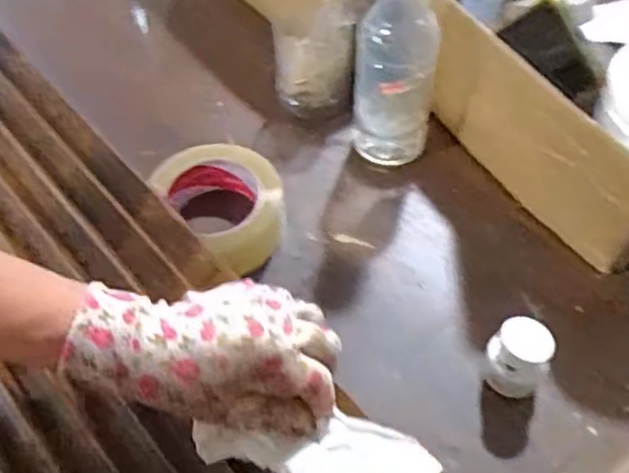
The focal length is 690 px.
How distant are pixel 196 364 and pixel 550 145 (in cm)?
34.1

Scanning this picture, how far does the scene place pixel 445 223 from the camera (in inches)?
23.44

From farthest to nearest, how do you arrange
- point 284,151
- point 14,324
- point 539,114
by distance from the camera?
point 284,151, point 539,114, point 14,324

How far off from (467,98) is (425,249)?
14.8 cm

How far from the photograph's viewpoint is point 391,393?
1.662ft

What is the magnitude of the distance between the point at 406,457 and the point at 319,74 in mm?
353

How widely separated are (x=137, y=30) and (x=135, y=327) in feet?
1.450

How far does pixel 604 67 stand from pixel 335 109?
0.259m

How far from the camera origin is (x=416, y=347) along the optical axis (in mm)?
527

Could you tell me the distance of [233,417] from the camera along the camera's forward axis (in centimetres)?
39.8

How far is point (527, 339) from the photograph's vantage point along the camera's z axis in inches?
18.37

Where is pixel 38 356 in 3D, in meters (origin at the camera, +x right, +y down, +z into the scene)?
(-0.150, 0.065, 0.382)

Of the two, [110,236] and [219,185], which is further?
[219,185]

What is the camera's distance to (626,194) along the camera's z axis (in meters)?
0.489

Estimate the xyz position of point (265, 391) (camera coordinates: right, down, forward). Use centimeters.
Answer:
(-2.7, 8.5, 38.7)

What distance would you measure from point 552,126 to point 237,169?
0.852 feet

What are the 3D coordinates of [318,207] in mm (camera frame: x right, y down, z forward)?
(4, -25, 601)

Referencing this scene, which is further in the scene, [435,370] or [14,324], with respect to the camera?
[435,370]

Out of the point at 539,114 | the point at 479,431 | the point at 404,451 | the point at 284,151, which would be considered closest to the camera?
the point at 404,451

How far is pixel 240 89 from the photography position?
2.435ft

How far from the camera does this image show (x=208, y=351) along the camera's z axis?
1.233ft

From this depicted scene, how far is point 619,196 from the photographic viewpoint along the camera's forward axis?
494mm
